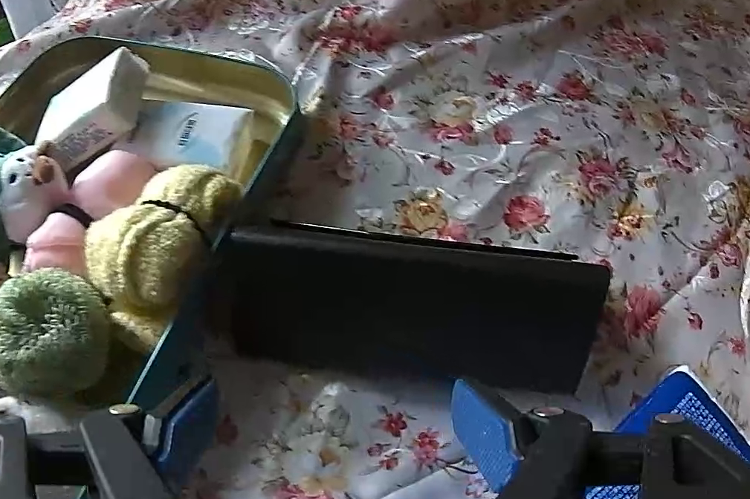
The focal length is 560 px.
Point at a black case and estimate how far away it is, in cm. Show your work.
Location: (331, 298)
Endpoints: (226, 287), (595, 328)
Apparent size = sqrt((595 - 226)^2 + (328 - 287)^2) = 371 px
True size: about 16.5 cm
Distance from the camera = focal length * true size / apparent size = 560 * 16.5 / 371 = 24.9 cm
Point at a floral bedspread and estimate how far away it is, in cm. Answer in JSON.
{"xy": [641, 50], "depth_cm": 35.6}
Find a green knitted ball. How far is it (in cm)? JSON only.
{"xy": [41, 335], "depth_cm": 19.8}
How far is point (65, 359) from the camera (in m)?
0.200
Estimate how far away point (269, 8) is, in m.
0.396
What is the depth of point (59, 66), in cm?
35.3
